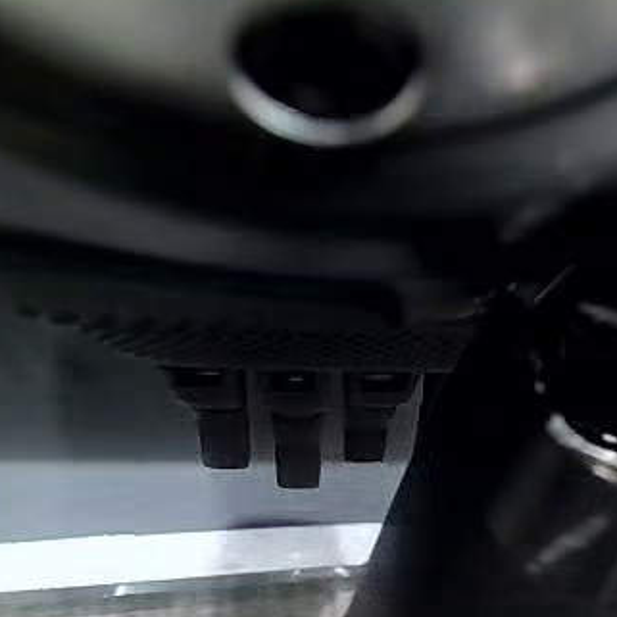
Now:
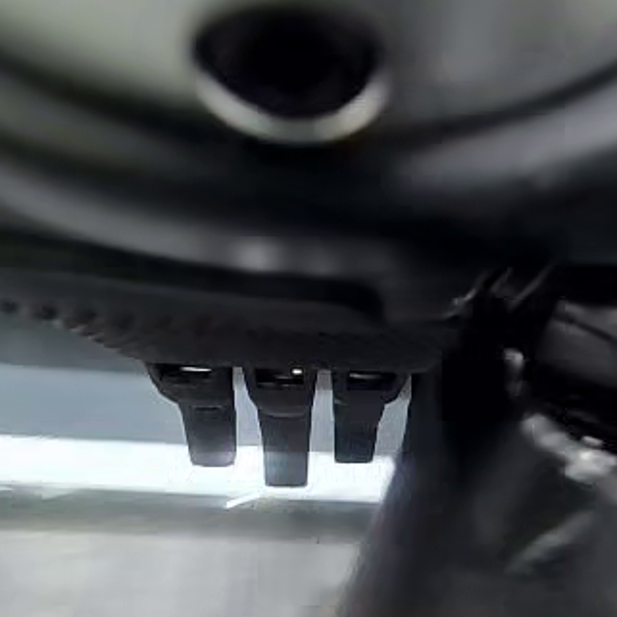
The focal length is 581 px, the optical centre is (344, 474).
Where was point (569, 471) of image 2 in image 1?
moved
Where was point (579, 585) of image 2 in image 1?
on the gripper
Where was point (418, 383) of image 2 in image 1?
on the gripper
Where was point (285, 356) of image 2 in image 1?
on the gripper
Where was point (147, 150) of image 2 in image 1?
on the gripper
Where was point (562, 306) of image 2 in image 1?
on the gripper
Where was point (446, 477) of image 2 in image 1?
on the gripper
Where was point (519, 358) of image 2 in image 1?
on the gripper
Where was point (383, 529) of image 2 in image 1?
on the gripper
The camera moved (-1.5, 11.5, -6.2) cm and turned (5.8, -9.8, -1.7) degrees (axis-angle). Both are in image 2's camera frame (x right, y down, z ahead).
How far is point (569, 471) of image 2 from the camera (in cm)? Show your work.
In image 1: it moved, so can't triangulate
Estimated depth ≈ 5.8 cm
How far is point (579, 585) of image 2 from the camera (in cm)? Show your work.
In image 1: it moves with the camera, so can't triangulate
Estimated depth ≈ 6.0 cm
